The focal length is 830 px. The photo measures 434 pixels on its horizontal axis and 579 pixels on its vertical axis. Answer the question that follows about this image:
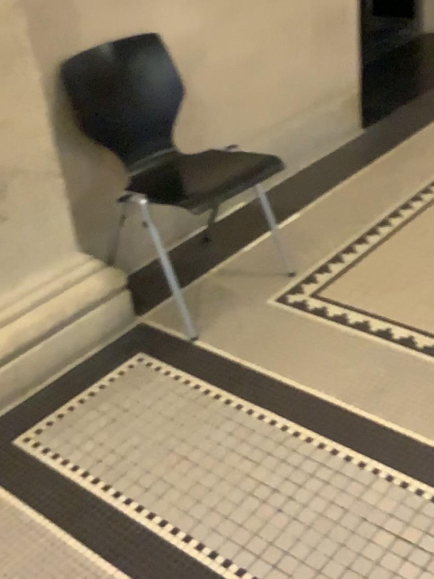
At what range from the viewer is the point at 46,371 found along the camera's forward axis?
253 cm

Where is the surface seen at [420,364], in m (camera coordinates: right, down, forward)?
(0.58, 0.21, 2.38)

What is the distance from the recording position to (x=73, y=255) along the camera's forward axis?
261cm

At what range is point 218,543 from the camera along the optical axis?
193 cm

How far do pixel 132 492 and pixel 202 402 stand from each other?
36cm

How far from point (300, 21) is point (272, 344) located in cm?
155

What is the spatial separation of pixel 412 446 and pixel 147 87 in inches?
57.2

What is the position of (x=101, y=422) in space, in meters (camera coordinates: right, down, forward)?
(-0.32, 0.36, 2.34)

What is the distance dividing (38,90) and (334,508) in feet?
4.54

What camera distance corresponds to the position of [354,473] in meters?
2.05

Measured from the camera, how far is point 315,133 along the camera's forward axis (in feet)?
12.2

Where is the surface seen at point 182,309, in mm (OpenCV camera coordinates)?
(-111, 64, 2758)

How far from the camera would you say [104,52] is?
8.75 ft

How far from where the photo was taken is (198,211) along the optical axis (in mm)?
2482

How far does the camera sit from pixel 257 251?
3.06m

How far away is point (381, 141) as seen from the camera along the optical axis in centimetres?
380
